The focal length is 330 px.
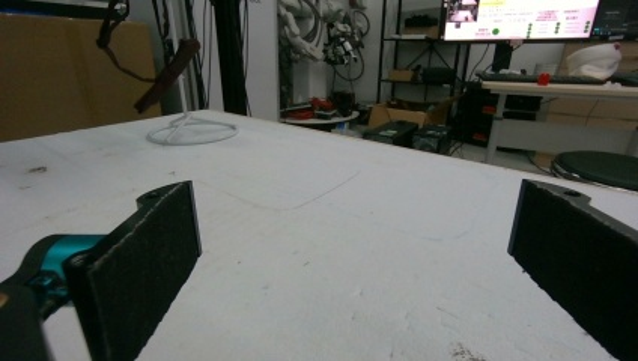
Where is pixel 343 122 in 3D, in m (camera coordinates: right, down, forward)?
(0.236, -0.540, 3.090)

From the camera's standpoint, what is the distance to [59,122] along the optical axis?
1.514 m

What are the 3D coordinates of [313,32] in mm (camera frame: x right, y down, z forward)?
(-45, -1303, 2881)

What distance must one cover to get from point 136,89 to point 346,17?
214.4 centimetres

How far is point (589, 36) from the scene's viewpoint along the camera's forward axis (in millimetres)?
1355

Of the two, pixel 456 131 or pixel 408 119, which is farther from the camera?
pixel 456 131

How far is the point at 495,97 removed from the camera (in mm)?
2464

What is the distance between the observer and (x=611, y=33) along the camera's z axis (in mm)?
1352

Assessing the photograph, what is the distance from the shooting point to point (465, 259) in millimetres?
222

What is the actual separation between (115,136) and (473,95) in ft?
8.564

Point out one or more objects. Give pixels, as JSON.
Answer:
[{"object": "bow tie", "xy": [166, 74]}]

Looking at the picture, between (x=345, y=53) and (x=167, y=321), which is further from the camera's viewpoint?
(x=345, y=53)

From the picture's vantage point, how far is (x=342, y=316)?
175mm

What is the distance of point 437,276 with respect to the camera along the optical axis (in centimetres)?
20.5

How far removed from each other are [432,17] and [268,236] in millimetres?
3107

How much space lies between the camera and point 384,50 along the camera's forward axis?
10.728ft

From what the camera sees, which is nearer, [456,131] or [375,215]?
[375,215]

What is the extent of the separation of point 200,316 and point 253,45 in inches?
96.19
